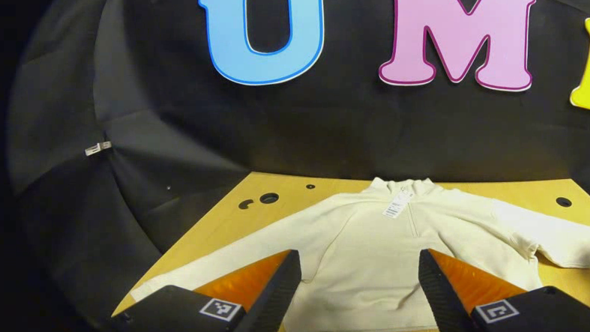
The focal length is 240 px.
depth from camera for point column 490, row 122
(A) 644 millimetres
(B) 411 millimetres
B
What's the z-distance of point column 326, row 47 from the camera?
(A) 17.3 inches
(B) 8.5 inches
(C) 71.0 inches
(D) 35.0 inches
A
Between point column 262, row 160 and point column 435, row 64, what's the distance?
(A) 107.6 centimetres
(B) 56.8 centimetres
B
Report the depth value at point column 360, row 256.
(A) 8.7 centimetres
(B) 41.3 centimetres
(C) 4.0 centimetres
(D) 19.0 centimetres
B
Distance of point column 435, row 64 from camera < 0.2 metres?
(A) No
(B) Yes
A
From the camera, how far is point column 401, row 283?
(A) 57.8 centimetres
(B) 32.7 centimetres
B
